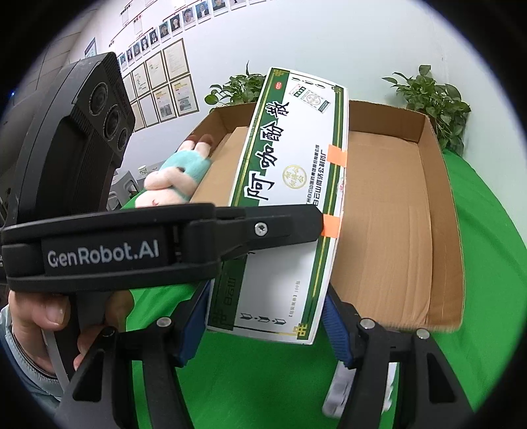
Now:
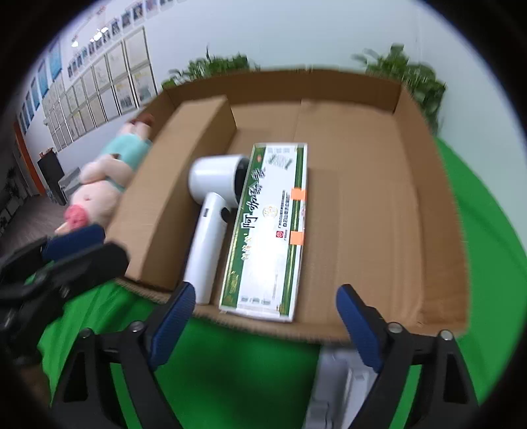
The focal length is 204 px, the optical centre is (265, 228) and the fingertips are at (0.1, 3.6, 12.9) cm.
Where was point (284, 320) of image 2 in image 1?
[303, 343]
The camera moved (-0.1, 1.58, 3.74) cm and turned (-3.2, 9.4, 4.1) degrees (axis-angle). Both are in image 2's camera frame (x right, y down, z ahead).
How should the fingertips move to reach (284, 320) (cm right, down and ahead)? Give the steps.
Match in image 1: (303, 343)
Lens distortion: too large to triangulate
Depth ≈ 14.3 cm
Right of the camera ≈ 1.5 cm
Down from the camera ≈ 6.9 cm
Offset = (right, down, depth) - fingertips = (1.5, 6.9, 14.3) - (0.1, 3.6, 12.9) = (1.4, 3.3, 1.4) cm
Would the fingertips close on that exact spot? no
